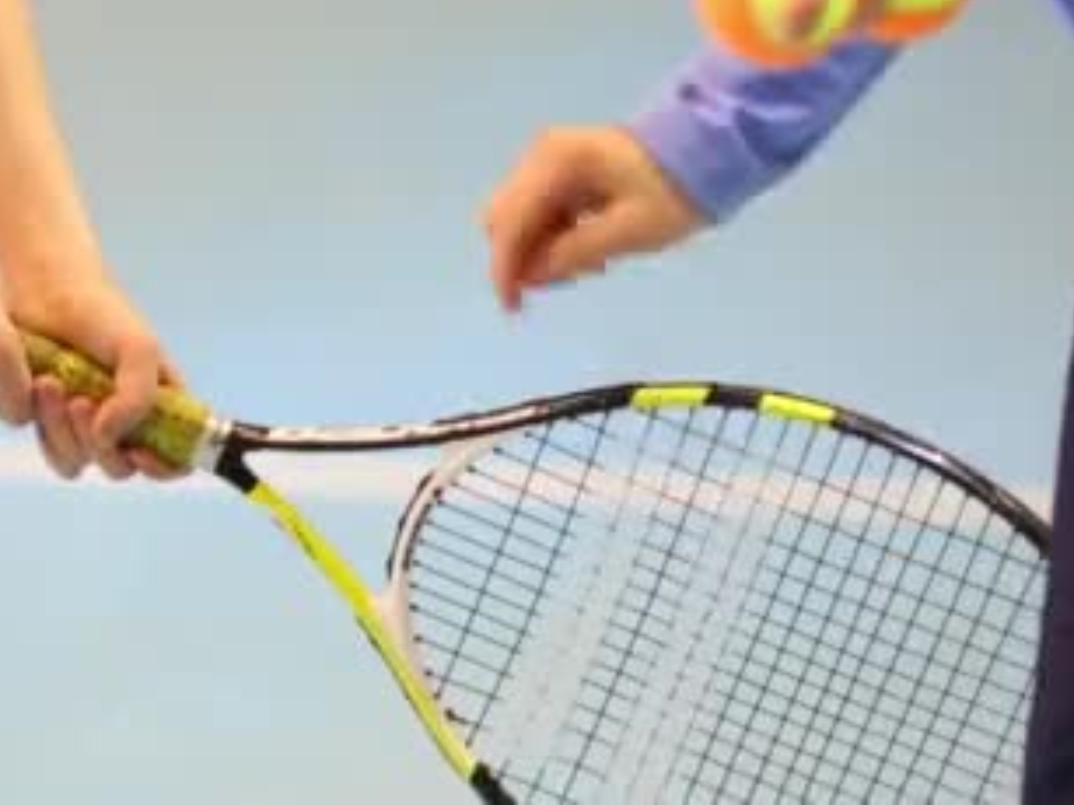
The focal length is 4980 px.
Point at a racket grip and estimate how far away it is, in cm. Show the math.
Position in the image: (96, 383)
Edges: (22, 334), (204, 442)
Size in pixels = √((204 − 22)² + (442 − 334)²) = 212 px
Actual size ≈ 11.4 cm
Depth = focal length × actual size ÷ size in pixels = 4980 × 11.4 ÷ 212 = 267.8 cm
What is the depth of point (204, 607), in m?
3.542
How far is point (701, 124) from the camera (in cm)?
251.4
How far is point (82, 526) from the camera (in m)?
3.673
